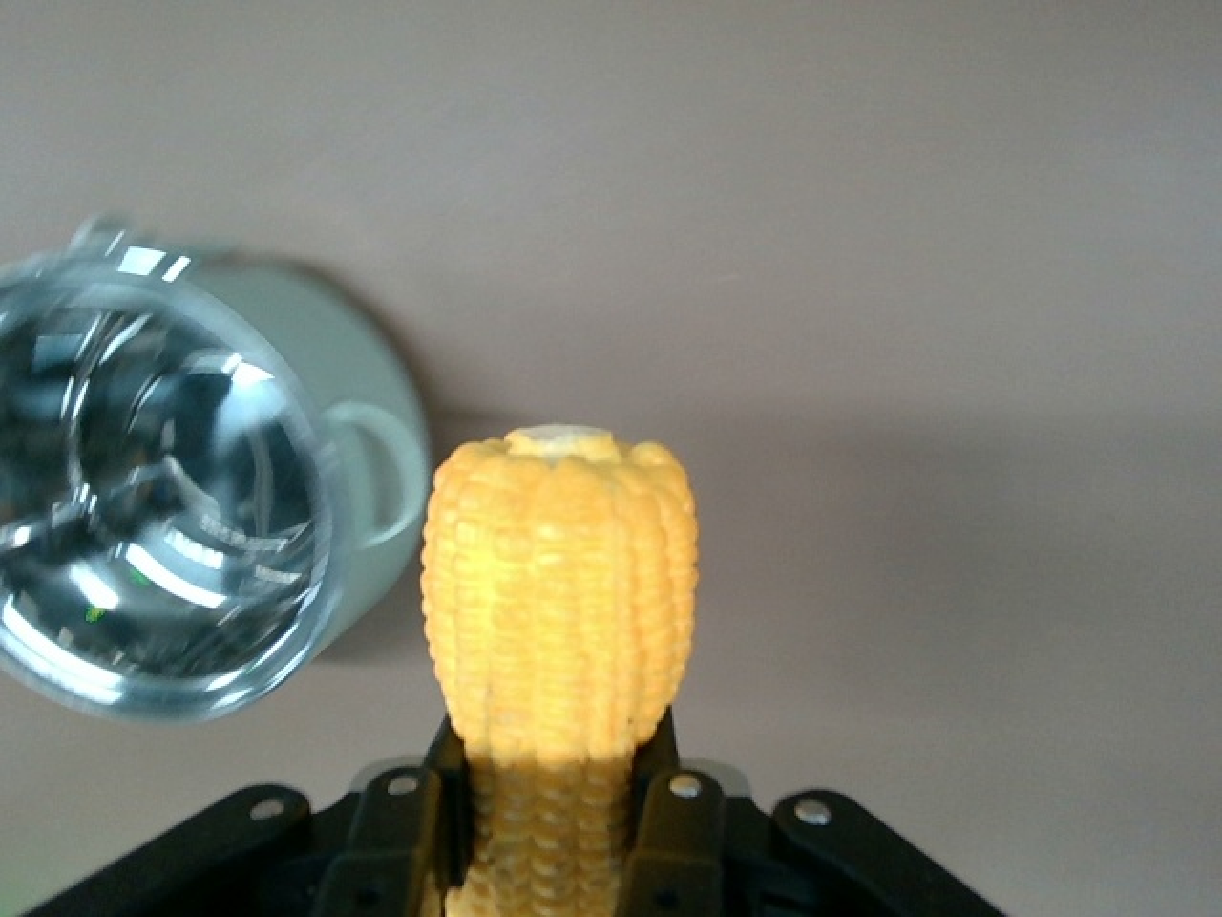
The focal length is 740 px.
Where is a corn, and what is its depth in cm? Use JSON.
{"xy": [558, 583], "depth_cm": 11.9}
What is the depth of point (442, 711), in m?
0.528
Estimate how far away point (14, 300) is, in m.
0.346
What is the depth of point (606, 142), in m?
0.425
